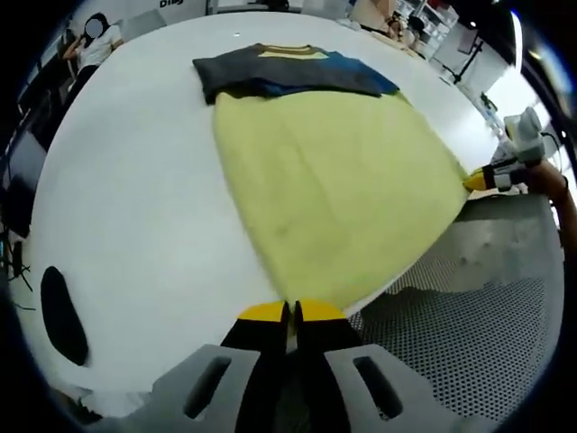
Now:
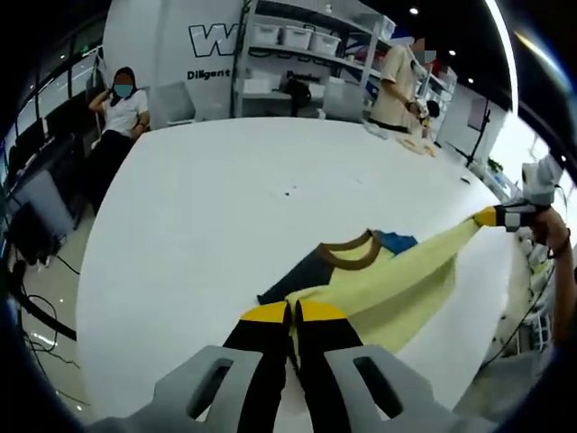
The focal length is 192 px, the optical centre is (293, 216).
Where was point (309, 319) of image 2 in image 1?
on the gripper
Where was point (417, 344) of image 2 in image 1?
[361, 109]
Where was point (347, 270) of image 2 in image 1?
[279, 54]
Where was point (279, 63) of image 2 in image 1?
out of view
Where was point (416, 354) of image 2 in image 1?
[360, 115]
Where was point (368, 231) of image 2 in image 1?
[308, 46]
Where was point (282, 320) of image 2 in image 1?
on the gripper
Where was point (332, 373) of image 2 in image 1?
on the gripper
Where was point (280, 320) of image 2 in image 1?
on the gripper
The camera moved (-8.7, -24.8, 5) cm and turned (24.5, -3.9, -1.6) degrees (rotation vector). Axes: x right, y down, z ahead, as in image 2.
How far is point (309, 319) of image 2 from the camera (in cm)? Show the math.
Match in image 1: it moves with the camera, so can't triangulate
Depth by eye ≈ 8.7 cm
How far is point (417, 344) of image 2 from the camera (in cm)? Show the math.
Match in image 1: (361, 109)
Lens distortion: too large to triangulate
Depth by eye ≈ 20.8 cm
